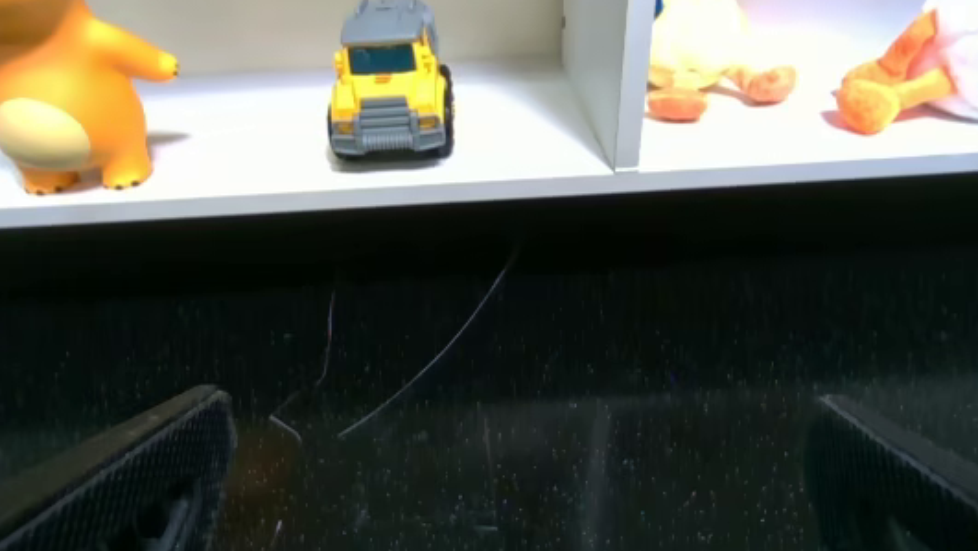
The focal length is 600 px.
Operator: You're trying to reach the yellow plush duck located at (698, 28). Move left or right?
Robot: Right
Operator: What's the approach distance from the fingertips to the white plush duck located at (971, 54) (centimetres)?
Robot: 25.8 centimetres
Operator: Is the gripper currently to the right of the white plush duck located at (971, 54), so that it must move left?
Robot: No
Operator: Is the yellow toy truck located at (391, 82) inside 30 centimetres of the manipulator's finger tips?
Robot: Yes
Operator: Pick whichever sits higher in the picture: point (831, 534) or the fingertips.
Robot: The fingertips
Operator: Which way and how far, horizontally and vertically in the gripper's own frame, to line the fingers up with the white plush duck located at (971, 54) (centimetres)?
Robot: 23.2 centimetres right, 2.9 centimetres up
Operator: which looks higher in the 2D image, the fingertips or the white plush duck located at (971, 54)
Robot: The white plush duck located at (971, 54)
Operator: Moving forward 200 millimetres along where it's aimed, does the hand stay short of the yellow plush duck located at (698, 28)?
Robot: Yes
